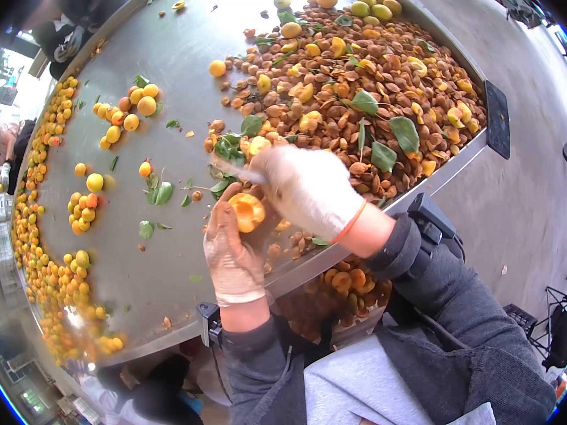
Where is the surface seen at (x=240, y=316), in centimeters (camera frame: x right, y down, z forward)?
(-5.2, 12.5, 23.8)

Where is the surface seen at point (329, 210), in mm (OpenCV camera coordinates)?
(45, -2, 212)

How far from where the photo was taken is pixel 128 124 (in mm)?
354

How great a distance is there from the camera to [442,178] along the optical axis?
0.279m

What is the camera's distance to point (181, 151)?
37.0 centimetres

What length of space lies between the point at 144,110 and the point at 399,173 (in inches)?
19.53

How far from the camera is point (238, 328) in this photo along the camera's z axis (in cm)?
24.1

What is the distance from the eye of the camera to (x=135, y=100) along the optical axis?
13.77 inches

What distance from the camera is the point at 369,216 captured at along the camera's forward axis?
221 millimetres

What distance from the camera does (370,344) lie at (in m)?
0.261

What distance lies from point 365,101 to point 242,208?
233 mm

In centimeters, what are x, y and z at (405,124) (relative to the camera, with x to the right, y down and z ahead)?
(17.6, -12.7, 26.0)

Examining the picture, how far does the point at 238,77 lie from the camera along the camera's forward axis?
35.7 centimetres

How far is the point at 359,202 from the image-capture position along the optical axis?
22.9 cm
